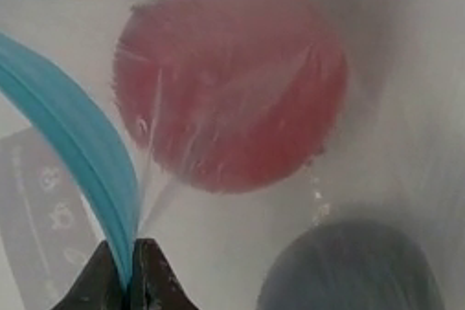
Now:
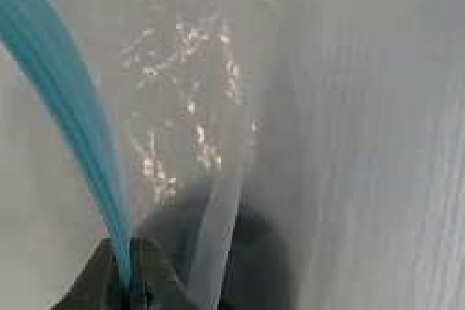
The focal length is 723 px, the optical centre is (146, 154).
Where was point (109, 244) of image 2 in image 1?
on the gripper
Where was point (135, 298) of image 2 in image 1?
on the gripper
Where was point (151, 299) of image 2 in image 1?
on the gripper
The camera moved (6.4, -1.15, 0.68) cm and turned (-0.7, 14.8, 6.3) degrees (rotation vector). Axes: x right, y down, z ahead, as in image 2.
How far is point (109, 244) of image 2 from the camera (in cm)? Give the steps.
In image 1: it moves with the camera, so can't triangulate
Estimated depth ≈ 13.7 cm
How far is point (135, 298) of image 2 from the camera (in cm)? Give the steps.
In image 1: it moves with the camera, so can't triangulate
Estimated depth ≈ 10.9 cm
